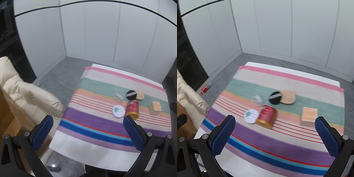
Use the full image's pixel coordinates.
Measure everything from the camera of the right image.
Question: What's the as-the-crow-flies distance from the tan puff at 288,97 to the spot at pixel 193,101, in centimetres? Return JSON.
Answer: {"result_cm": 44.7}

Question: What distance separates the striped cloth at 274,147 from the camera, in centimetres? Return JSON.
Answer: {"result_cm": 26.2}

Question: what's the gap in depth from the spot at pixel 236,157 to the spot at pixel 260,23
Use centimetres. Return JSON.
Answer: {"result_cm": 76.8}

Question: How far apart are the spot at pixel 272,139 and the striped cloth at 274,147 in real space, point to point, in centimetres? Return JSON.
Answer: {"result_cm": 2.9}

